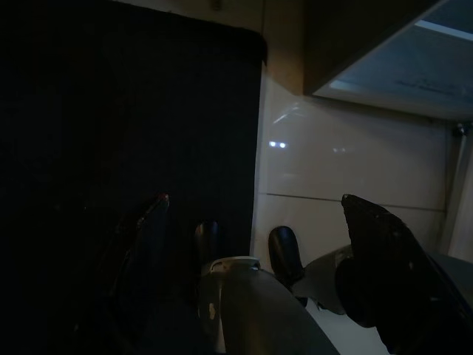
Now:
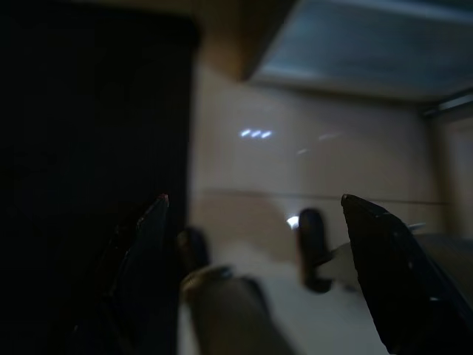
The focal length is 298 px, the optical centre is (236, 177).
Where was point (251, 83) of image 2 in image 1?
[309, 96]
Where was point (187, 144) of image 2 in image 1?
[252, 149]
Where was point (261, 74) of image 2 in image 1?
[322, 90]
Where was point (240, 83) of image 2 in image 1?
[301, 96]
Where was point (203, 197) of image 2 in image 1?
[265, 199]
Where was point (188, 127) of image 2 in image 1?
[253, 133]
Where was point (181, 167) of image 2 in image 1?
[246, 170]
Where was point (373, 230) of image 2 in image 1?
on the gripper
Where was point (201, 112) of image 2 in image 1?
[265, 120]
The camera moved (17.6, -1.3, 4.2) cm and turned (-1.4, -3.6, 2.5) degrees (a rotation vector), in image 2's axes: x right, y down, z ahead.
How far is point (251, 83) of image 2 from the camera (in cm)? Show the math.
In image 1: (309, 96)
Lens distortion: small
Without the rotation = (309, 96) rotated by (1.4, 3.6, -2.5) degrees = (326, 83)
Parallax in x = 326 - 251 = 75 px
Pixels from centre = 326 - 236 = 90 px
Depth = (focal length · move right - pixels from centre · move ahead) / parallax = (298 · 17.6 - 90 · 4.2) / 75 = (5244.8 - 378) / 75 = 4866.8 / 75 = 64.9 cm
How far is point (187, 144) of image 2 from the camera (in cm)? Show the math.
In image 1: (252, 149)
Lens distortion: small
Without the rotation = (252, 149) rotated by (1.4, 3.6, -2.5) degrees = (270, 140)
Parallax in x = 270 - 187 = 83 px
Pixels from centre = 270 - 236 = 34 px
Depth = (focal length · move right - pixels from centre · move ahead) / parallax = (298 · 17.6 - 34 · 4.2) / 83 = (5244.8 - 142.8) / 83 = 5102 / 83 = 61.5 cm
